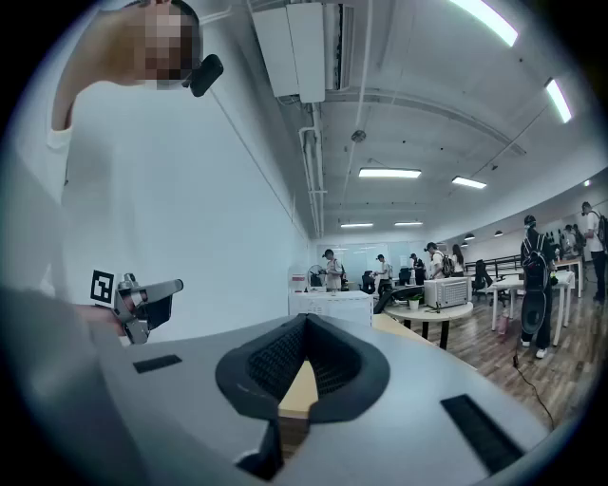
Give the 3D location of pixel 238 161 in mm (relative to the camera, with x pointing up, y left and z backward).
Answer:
(603, 502, -918)

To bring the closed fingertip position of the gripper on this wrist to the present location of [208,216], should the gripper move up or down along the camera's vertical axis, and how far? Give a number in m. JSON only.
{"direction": "up", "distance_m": 0.192}

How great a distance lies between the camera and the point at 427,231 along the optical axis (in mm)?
4787

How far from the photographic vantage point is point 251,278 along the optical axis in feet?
3.56

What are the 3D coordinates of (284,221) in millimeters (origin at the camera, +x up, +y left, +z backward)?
(330, 340, -2147)

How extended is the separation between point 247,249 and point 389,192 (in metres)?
4.82

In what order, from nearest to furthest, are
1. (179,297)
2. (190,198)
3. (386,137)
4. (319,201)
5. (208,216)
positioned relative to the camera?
(179,297), (190,198), (208,216), (386,137), (319,201)

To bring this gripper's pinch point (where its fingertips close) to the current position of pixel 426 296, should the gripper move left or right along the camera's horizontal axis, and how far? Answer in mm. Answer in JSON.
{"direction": "right", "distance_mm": 1292}

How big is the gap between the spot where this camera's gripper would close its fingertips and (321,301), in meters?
0.84

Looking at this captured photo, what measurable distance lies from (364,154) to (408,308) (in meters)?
3.10

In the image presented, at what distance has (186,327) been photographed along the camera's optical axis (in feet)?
1.48

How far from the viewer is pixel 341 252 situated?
5156mm

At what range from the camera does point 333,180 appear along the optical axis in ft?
12.55

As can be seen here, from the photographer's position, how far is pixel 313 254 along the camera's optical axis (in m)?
5.22

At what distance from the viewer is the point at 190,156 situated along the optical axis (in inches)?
19.59

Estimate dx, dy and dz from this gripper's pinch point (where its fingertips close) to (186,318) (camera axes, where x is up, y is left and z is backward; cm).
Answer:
(-26.7, 50.3, -35.4)

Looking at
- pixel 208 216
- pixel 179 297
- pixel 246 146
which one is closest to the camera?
pixel 179 297

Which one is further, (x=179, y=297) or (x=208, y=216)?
(x=208, y=216)

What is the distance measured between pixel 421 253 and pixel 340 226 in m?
3.41

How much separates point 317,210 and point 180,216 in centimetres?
363.5

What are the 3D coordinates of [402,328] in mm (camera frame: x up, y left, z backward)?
(-607, -675, -816)

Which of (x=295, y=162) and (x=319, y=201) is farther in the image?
(x=319, y=201)

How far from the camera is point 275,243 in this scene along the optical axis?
66.57 inches

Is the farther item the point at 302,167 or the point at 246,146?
the point at 302,167

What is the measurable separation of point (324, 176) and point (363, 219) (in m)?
2.52

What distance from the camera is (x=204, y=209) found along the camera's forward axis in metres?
0.63

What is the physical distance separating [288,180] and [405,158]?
9.218 ft
